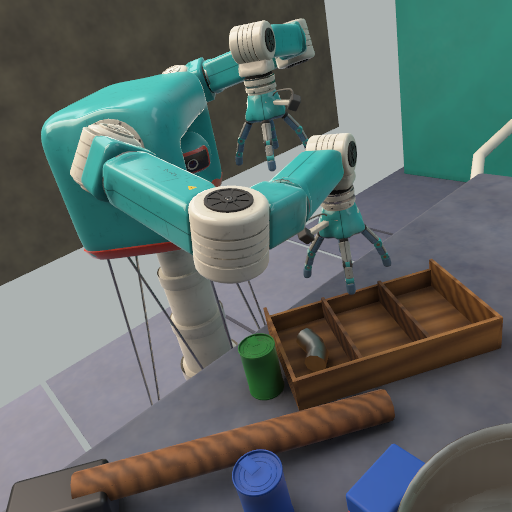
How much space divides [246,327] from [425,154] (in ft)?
6.462

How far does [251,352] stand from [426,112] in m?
2.954

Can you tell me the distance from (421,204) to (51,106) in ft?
8.447

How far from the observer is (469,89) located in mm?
2888

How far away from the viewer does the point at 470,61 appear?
2.808 meters

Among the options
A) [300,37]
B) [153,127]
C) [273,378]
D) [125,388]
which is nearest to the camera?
[273,378]

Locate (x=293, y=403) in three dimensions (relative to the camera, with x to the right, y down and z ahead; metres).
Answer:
(0.057, 0.226, 0.713)

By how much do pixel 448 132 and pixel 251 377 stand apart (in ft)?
9.567

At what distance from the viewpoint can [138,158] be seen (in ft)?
2.176

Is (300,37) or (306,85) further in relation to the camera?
(306,85)

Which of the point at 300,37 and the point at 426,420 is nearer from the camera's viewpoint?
the point at 426,420

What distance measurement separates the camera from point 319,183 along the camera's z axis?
2.113 ft

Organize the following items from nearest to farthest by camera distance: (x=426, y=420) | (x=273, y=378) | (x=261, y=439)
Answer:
(x=261, y=439) < (x=426, y=420) < (x=273, y=378)

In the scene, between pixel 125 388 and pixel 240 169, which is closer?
pixel 125 388

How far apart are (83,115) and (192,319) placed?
566 millimetres

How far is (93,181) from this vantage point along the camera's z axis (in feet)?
2.229

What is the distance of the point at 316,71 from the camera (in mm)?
4663

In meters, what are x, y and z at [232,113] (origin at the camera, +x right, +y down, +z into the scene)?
(-0.209, -1.268, 4.147)

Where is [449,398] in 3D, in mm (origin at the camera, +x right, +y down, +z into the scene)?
(275, 202, 662)

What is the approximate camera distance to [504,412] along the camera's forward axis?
62.5 centimetres

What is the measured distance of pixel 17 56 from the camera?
2.986 meters

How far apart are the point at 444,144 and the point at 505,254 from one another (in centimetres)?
249.4

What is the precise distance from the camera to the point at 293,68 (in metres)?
4.464
